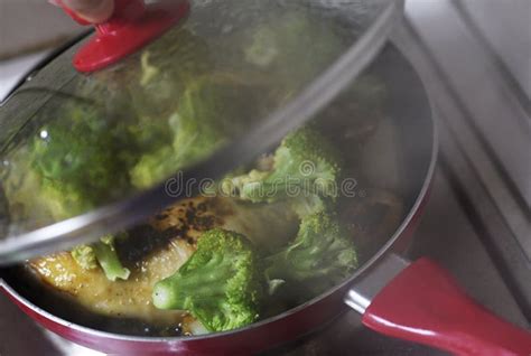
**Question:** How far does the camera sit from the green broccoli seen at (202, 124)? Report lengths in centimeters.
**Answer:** 50.7 centimeters

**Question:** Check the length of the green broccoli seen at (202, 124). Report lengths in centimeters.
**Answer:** 8.0 centimeters

